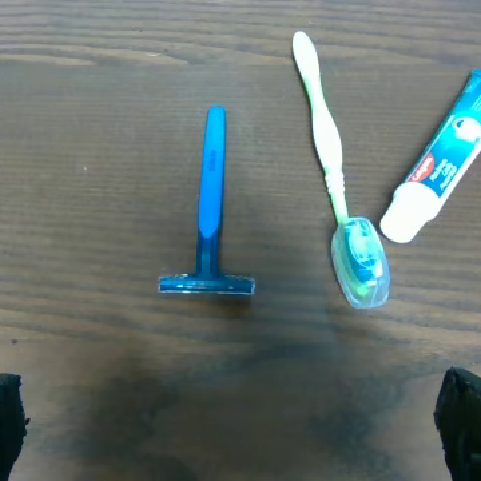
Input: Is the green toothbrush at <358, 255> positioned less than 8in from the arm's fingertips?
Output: yes
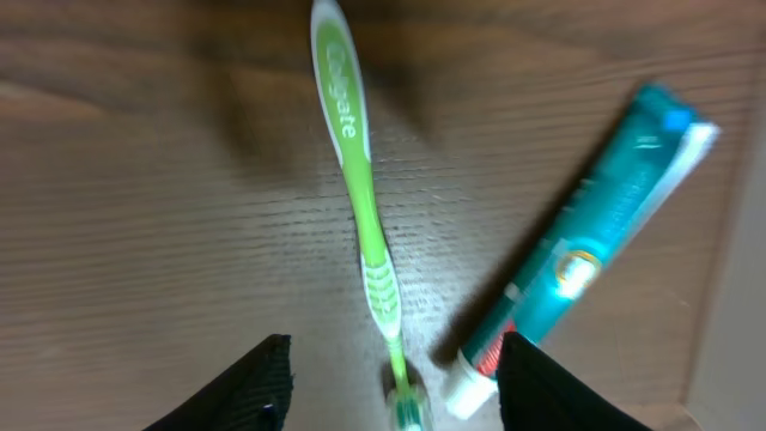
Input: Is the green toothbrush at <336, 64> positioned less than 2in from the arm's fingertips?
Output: no
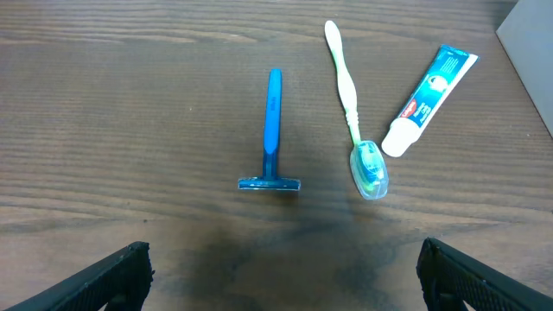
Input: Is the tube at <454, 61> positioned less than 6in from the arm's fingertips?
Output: no
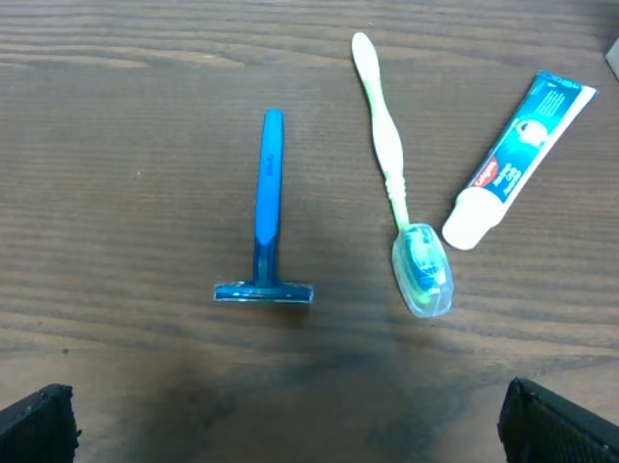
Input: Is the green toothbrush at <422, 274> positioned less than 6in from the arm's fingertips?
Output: yes
